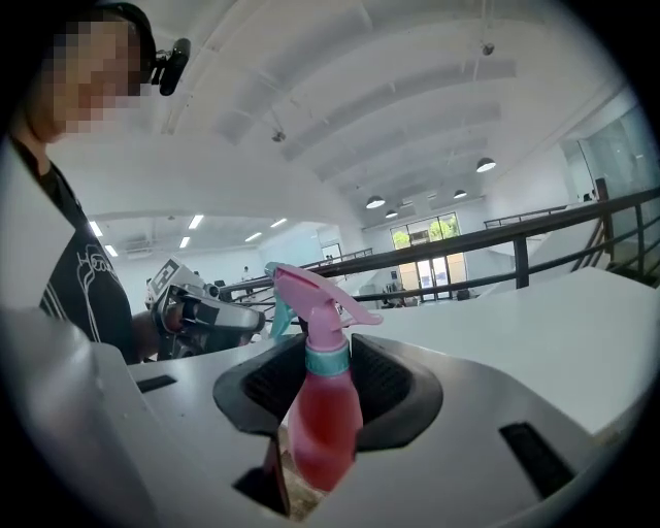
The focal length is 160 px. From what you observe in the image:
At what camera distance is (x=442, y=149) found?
3.775m

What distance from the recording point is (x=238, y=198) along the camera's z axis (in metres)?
2.756

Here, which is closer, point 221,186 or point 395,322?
point 395,322

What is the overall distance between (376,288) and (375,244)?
98.90 inches

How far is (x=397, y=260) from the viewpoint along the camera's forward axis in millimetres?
818

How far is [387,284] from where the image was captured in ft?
27.570

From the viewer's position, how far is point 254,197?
306.4 cm

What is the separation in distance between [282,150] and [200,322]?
4483 mm

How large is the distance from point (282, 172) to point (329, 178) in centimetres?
207.5

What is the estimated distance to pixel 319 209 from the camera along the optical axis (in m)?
5.010

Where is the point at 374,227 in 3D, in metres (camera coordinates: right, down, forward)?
(2.359, -1.773, 7.880)

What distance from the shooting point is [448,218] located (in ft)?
21.601

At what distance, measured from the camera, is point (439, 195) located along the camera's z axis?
19.814ft

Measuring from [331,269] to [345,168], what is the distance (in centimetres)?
494.2

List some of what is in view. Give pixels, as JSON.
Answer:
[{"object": "teal collar", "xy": [331, 357]}, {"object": "spray bottle", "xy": [322, 413]}]

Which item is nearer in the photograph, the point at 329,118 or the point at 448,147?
the point at 329,118

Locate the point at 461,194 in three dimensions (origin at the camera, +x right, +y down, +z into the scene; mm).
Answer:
(5316, -2701, 4889)

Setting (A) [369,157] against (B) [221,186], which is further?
(A) [369,157]
